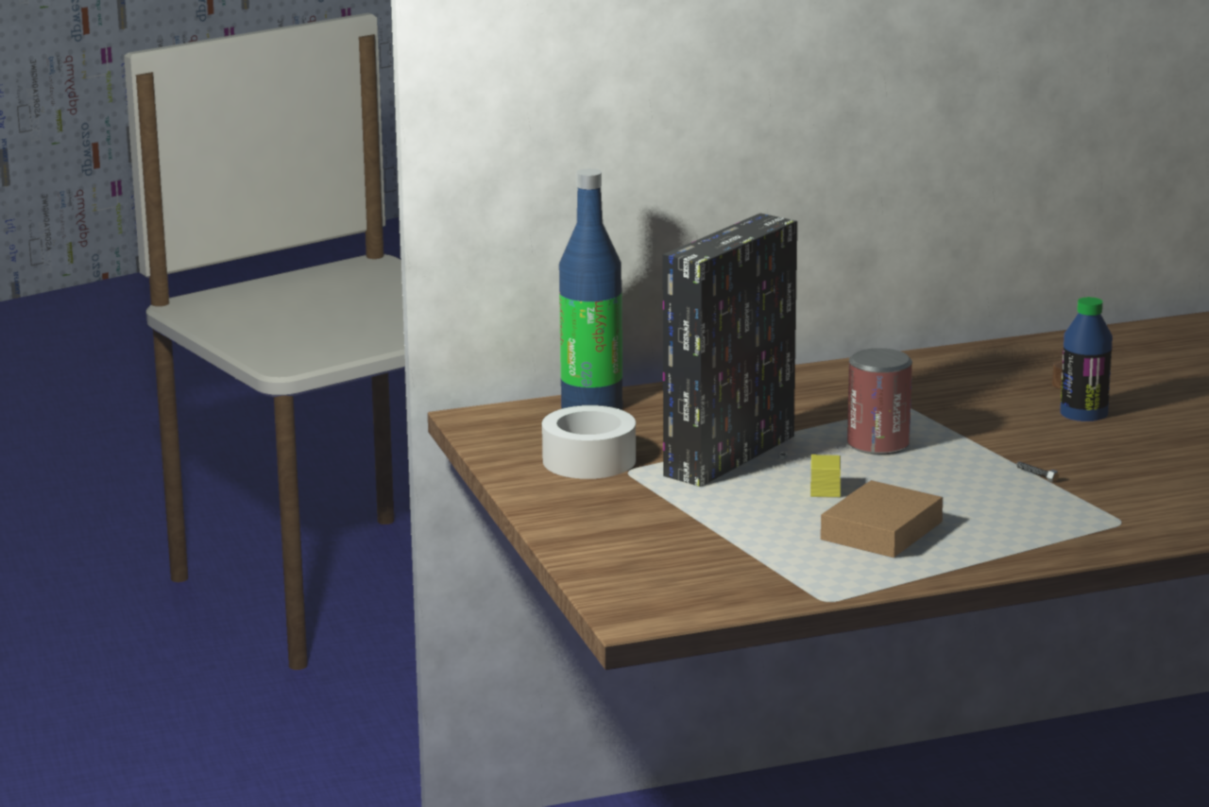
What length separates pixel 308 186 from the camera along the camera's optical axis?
4391 millimetres

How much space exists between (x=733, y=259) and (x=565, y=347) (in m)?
0.322

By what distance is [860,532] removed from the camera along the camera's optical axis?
120.87 inches

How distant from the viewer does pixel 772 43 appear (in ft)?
11.491

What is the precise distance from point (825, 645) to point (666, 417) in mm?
706

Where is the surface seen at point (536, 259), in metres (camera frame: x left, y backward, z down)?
(0.085, -3.501, -0.178)

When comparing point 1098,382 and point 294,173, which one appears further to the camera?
point 294,173

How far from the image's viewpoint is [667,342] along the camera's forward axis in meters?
3.211

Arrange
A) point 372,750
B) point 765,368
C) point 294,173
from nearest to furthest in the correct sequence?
point 765,368, point 372,750, point 294,173

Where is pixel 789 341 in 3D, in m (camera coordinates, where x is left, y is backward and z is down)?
(-0.218, -3.330, -0.073)

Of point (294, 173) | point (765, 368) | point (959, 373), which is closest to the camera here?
point (765, 368)

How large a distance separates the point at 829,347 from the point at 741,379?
43.5 cm

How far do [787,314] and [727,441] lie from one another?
171mm

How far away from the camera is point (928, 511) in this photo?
10.194 ft

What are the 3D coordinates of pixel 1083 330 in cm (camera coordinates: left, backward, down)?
(-57.5, -339.2, -8.8)

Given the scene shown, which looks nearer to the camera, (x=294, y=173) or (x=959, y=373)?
(x=959, y=373)

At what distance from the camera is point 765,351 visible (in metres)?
3.293

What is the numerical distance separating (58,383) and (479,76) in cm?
211.0

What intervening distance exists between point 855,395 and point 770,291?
0.164 m

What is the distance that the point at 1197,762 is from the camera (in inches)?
152.59

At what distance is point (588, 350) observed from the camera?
11.217ft

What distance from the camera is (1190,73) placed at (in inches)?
145.99
